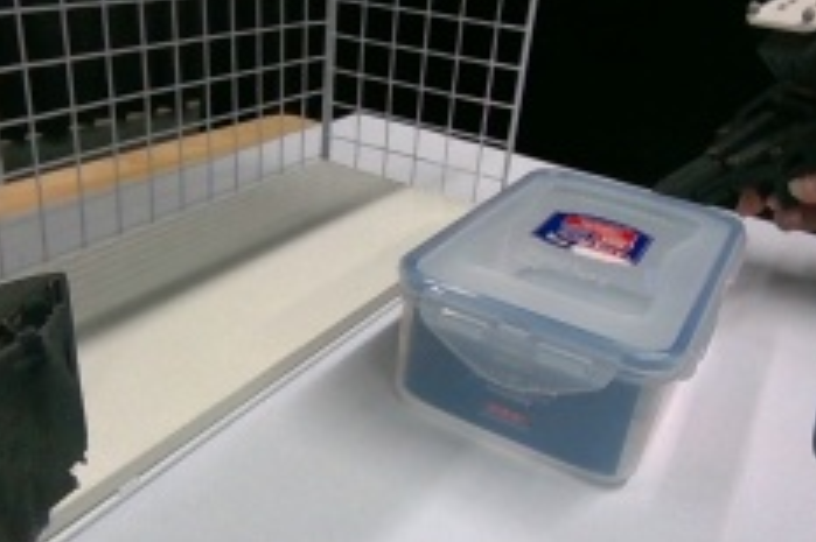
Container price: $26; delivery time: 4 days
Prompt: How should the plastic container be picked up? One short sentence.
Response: Grip it firmly by opposite sides of its body and keep it level.

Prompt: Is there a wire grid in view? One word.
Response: Yes

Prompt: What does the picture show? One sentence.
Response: A clear plastic container with a blue-rimmed lid sits on a white surface beside a wire grid, with dark gripper parts at the edges.

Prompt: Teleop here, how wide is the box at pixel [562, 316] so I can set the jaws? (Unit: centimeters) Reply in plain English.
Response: Around 12.4 centimetres, I'd say.

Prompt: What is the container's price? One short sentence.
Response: The container's price is $26.

